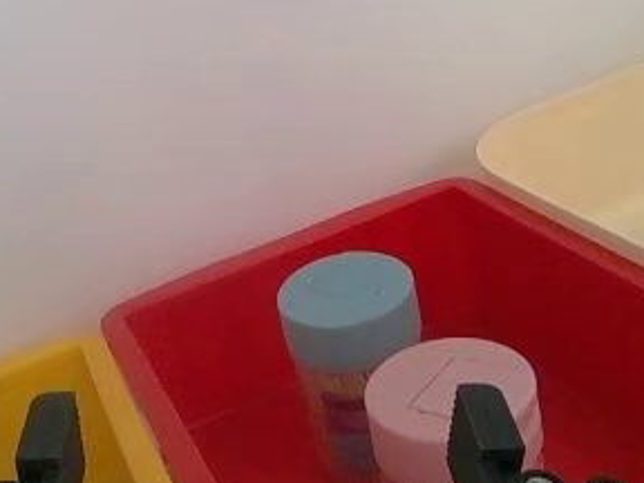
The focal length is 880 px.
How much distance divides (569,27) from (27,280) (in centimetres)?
29.6

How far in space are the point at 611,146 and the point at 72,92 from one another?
27.3cm

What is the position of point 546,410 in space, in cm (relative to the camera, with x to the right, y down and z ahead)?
(9.1, 6.9, 36.2)

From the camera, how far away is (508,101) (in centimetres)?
46.5

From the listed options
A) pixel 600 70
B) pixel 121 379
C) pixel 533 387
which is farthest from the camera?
pixel 600 70

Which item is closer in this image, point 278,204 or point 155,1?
point 155,1

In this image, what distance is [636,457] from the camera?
328 mm

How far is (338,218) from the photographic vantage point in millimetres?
398

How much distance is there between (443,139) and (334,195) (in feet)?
0.210

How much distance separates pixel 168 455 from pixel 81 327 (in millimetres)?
135

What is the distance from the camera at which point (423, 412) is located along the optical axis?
0.815ft

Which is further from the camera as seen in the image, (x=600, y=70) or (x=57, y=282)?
(x=600, y=70)

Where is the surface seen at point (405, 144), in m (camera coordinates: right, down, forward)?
(0.040, -0.047, 0.444)

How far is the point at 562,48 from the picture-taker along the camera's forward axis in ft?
1.540

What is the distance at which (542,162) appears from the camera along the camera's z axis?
45.2 centimetres

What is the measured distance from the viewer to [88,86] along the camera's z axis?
362 mm

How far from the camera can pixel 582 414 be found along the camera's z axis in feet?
1.164

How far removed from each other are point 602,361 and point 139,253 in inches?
7.89

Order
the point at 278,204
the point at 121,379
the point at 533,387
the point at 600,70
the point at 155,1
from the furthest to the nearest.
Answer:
the point at 600,70 → the point at 278,204 → the point at 155,1 → the point at 121,379 → the point at 533,387

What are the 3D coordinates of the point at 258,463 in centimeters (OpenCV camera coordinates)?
(-2.6, 9.2, 35.8)

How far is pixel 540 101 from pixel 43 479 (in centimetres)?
38.1

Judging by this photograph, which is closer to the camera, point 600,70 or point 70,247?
point 70,247

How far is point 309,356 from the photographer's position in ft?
1.005
